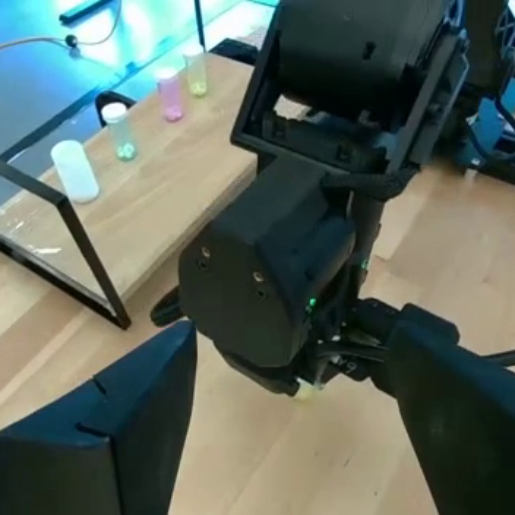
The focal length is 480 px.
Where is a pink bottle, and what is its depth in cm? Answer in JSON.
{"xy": [167, 75], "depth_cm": 56.7}
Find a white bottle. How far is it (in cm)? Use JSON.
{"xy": [70, 160], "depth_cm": 47.6}
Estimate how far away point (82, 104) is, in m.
2.176
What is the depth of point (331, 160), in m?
0.203
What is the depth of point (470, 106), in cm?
55.5
